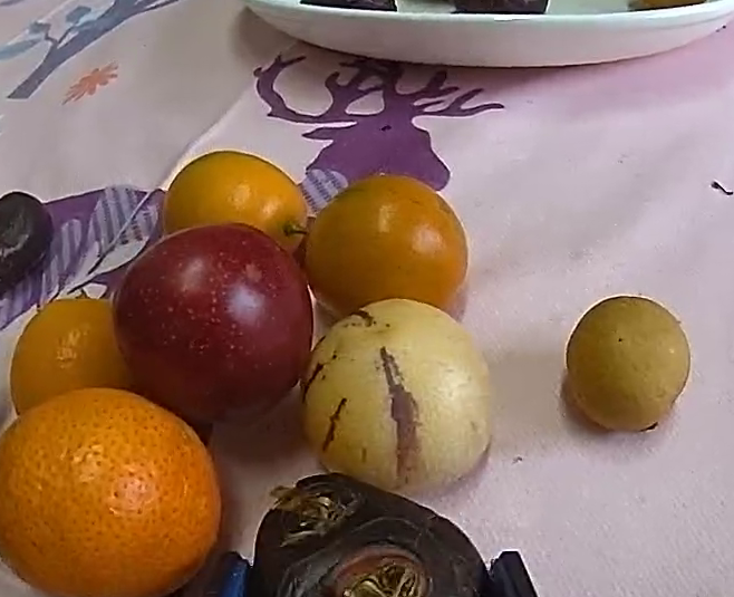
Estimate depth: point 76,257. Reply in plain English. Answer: Looks like 220 mm.
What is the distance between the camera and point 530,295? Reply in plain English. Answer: 174 mm.
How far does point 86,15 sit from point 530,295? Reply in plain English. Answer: ~388 mm
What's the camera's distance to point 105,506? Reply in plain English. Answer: About 107 mm from the camera.
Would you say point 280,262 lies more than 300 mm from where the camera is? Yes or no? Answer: no
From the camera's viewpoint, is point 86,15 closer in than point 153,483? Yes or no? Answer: no
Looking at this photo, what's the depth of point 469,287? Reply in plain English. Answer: About 178 mm from the camera.
